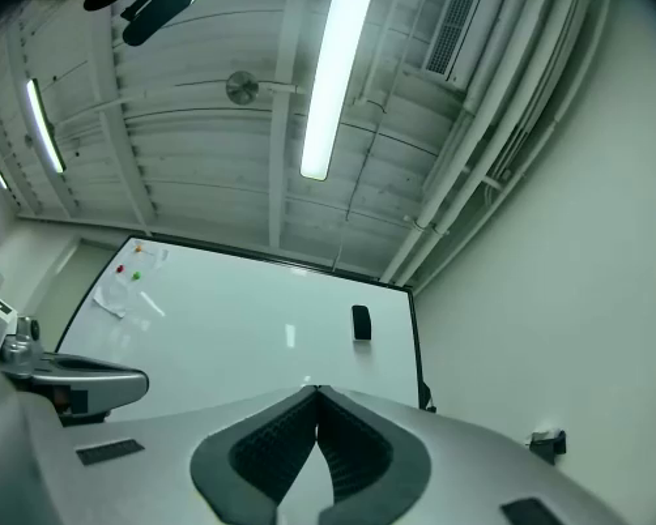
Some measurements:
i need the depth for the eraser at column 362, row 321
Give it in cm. 57.3 centimetres
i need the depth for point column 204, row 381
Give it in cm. 39.0 centimetres
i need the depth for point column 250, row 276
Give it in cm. 63.9 centimetres
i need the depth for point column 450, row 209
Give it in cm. 137.3 centimetres
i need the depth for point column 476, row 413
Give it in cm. 93.8 centimetres
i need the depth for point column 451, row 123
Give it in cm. 121.3 centimetres
